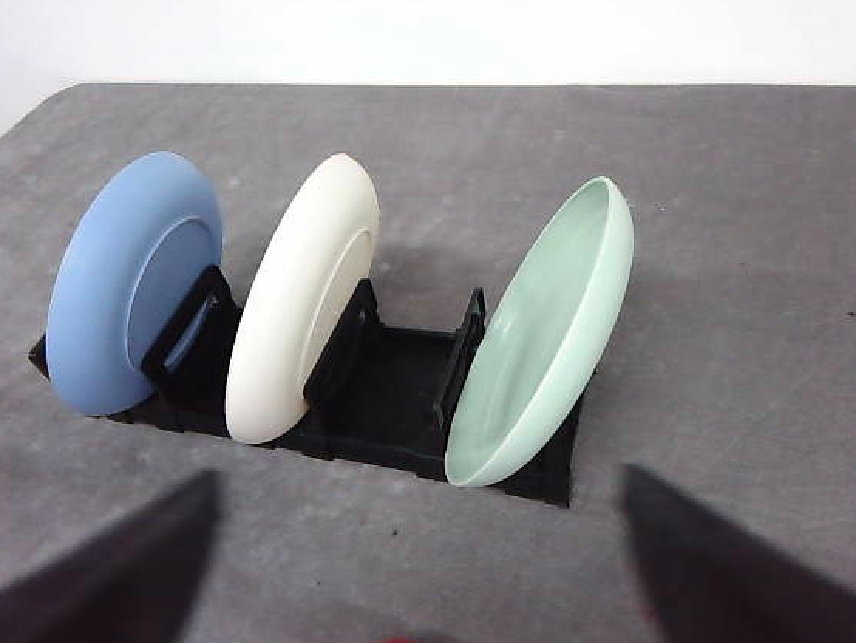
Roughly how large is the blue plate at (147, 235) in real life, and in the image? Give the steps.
Real span ≈ 18.3 cm
Edge pixels: (65, 402), (190, 164)
Span in pixels = √((190 − 65)² + (402 − 164)²) = 269 px
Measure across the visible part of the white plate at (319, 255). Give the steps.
Real span ≈ 18.1 cm
Edge pixels: (236, 437), (360, 168)
Span in pixels = √((360 − 236)² + (437 − 168)²) = 296 px
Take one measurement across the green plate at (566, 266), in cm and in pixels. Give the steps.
Real span ≈ 17.3 cm
Edge pixels: (471, 486), (619, 190)
Span in pixels = √((619 − 471)² + (486 − 190)²) = 331 px
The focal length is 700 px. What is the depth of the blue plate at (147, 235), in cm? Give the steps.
Distance from the camera = focal length × real span ÷ span in pixels = 700 × 18.3 ÷ 269 = 47.6 cm
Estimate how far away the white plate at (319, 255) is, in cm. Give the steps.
Distance from the camera = focal length × real span ÷ span in pixels = 700 × 18.1 ÷ 296 = 42.8 cm
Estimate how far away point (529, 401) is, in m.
0.328
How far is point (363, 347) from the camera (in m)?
0.541
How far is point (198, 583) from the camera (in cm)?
9.1
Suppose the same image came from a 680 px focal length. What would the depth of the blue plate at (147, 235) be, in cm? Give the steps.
Distance from the camera = focal length × real span ÷ span in pixels = 680 × 18.3 ÷ 269 = 46.3 cm
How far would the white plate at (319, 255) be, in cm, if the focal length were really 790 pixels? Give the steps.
Distance from the camera = focal length × real span ÷ span in pixels = 790 × 18.1 ÷ 296 = 48.3 cm
